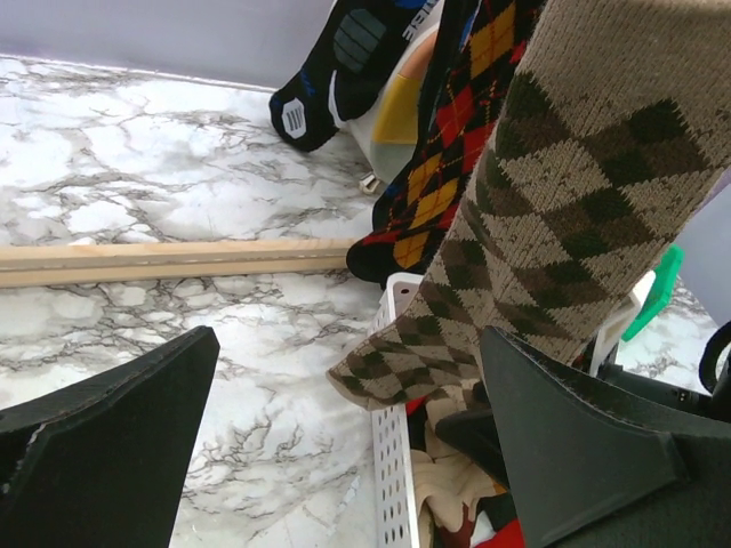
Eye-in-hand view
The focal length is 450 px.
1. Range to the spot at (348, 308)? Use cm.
Roughly 47.3 cm
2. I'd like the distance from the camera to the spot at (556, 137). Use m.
Roughly 0.123 m
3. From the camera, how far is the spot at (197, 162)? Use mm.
Roughly 523 mm
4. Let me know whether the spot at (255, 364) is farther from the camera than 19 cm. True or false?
True
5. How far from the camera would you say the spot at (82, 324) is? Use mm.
Roughly 369 mm
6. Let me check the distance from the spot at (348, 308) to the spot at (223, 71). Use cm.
Roughly 40.7 cm
